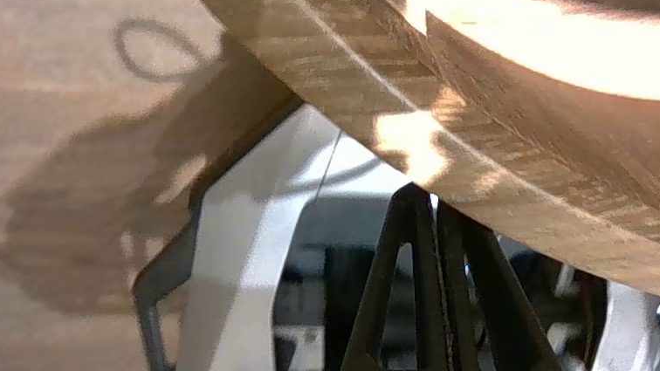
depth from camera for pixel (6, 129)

81 centimetres

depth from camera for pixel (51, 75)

78 centimetres

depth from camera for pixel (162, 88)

79 centimetres

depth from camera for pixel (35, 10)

75 centimetres

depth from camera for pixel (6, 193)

85 centimetres

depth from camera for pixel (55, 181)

85 centimetres

